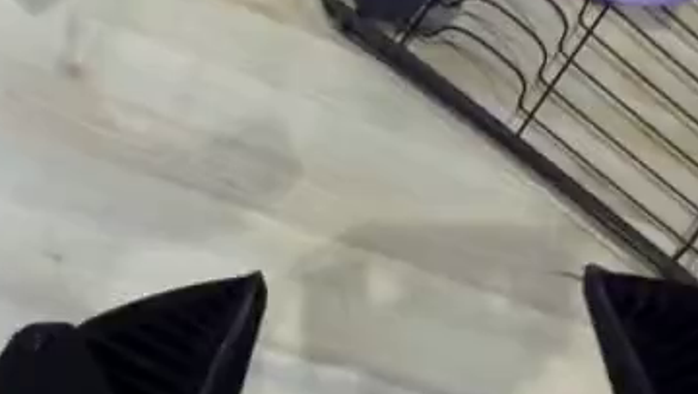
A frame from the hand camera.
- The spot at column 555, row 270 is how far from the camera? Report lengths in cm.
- In camera coordinates, the spot at column 555, row 270 has a depth of 53.0cm.
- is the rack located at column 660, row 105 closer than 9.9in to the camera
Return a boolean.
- False
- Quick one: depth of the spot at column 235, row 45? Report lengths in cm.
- The camera is separated from the spot at column 235, row 45 by 52.7cm.
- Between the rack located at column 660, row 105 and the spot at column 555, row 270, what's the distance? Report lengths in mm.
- Taking depth into account, the rack located at column 660, row 105 and the spot at column 555, row 270 are 155mm apart.
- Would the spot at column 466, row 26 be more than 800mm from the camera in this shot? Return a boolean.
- False
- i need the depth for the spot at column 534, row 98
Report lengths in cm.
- The spot at column 534, row 98 has a depth from the camera of 53.5cm.
